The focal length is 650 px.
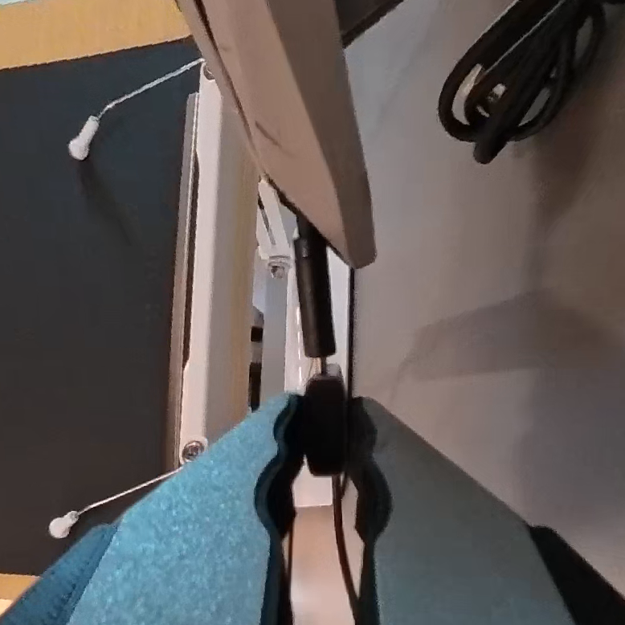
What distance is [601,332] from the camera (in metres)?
0.174

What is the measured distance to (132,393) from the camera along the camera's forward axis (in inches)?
13.07

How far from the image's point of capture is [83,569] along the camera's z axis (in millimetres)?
82

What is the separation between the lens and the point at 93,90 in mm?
398

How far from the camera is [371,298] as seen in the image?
0.364 metres

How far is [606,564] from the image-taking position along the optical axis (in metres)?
0.153

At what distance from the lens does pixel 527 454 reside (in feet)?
0.643

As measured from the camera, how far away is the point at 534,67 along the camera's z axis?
7.90 inches

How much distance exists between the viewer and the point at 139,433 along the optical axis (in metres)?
0.324
